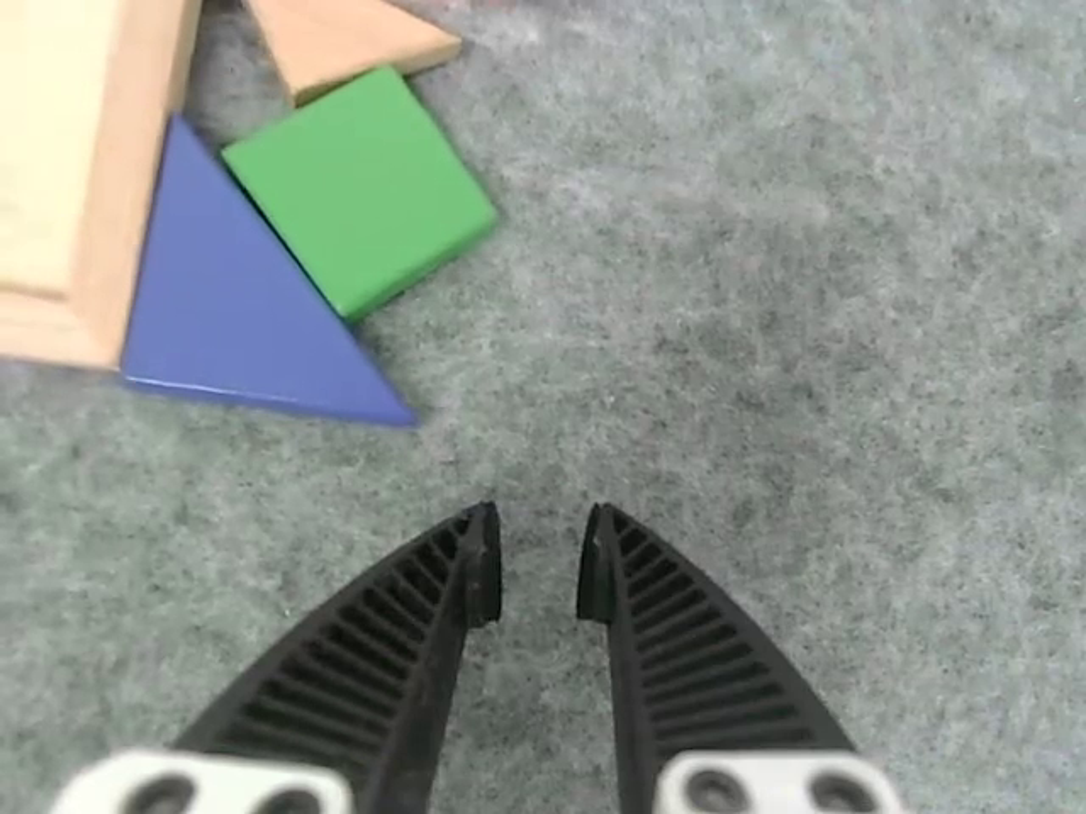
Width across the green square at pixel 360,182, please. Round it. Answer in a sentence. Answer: It's about 3 centimetres across.
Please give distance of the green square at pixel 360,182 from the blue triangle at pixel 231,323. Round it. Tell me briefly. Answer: Close to 3 centimetres.
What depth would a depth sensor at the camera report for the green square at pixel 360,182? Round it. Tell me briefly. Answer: Roughly 14 centimetres from the viewpoint.
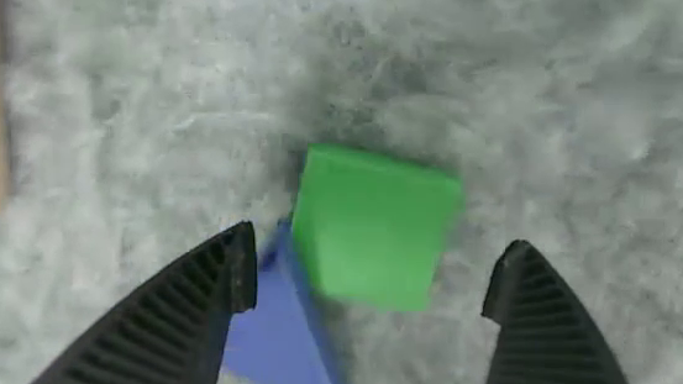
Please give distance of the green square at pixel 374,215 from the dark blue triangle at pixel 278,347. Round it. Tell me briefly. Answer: Close to 4 centimetres.
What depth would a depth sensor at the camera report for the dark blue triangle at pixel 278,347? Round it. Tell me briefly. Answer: Roughly 14 centimetres from the viewpoint.
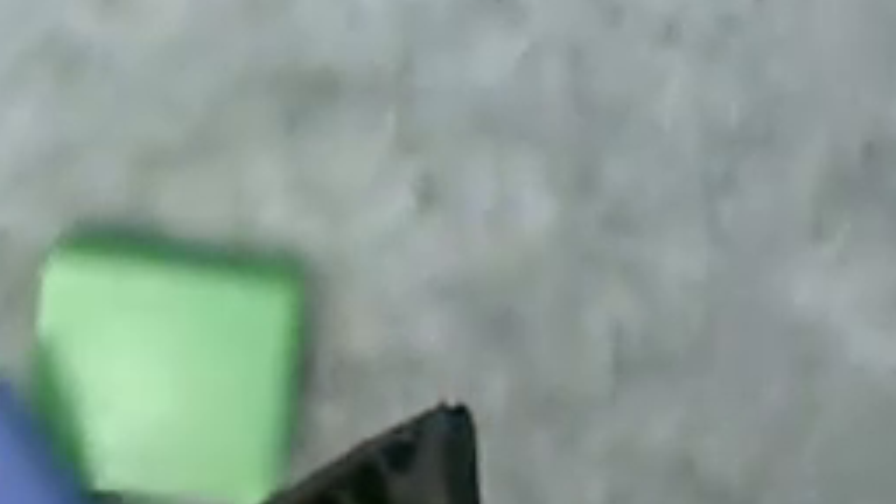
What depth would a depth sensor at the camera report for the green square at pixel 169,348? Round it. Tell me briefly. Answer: Roughly 23 centimetres from the viewpoint.
